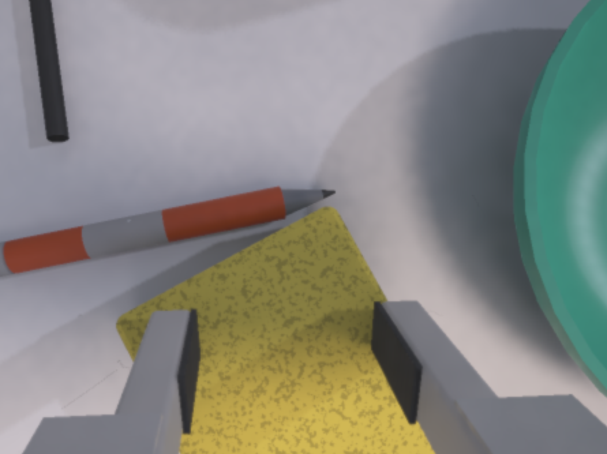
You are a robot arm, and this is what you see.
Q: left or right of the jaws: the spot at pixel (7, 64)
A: Confirmed: left.
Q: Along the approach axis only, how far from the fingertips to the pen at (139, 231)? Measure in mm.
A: Approx. 29 mm.
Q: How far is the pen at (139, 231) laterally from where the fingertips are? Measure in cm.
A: About 4.2 cm left.
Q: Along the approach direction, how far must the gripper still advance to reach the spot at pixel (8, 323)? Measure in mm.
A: Roughly 28 mm ahead of the tips.
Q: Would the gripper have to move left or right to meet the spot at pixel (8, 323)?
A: Looks like left.
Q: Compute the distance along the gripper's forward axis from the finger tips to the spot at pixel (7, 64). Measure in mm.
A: 64 mm.
